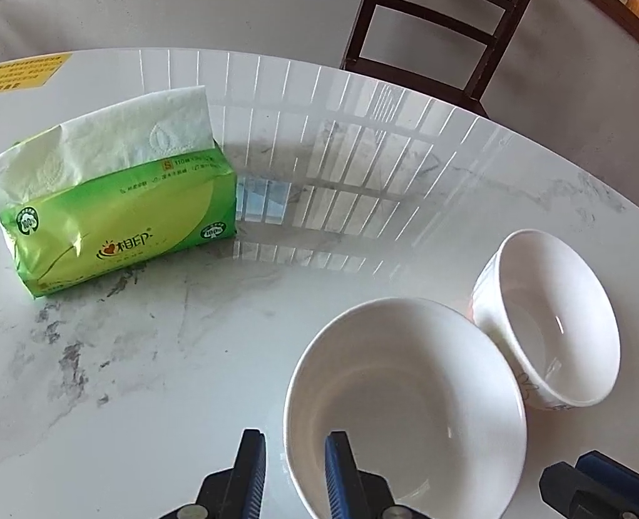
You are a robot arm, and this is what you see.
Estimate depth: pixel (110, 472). roughly 0.151 m
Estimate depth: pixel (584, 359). roughly 0.218 m
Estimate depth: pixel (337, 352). roughly 0.166 m
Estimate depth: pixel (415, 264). roughly 0.265 m
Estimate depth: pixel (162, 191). roughly 0.181 m
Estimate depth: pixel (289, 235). roughly 0.253 m
